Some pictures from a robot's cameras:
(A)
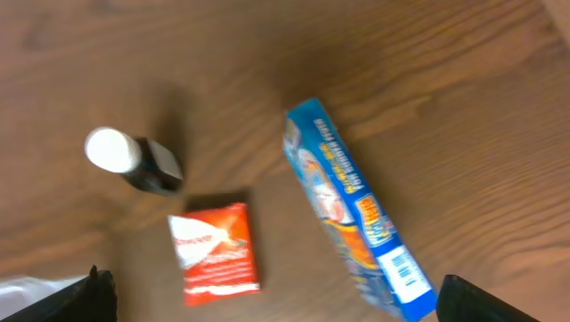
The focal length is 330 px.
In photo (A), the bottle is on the left.
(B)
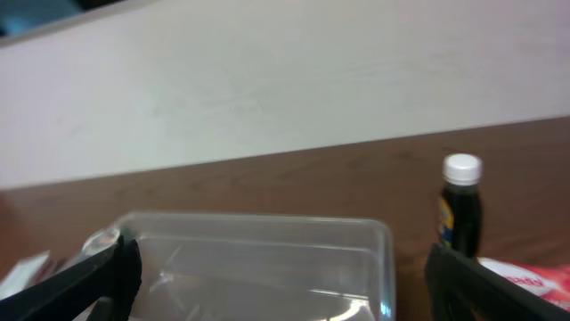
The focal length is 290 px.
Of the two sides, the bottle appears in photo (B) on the right.
